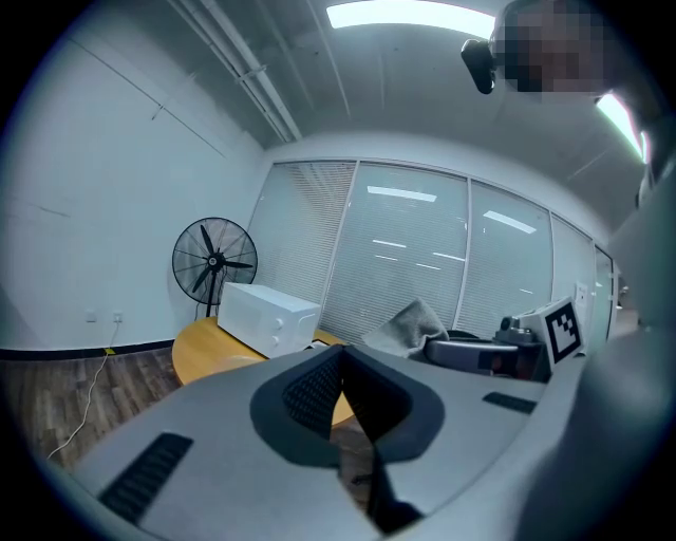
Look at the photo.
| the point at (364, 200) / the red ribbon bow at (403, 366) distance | no red ribbon bow in this image |
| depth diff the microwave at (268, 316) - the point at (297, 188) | -0.93 m |
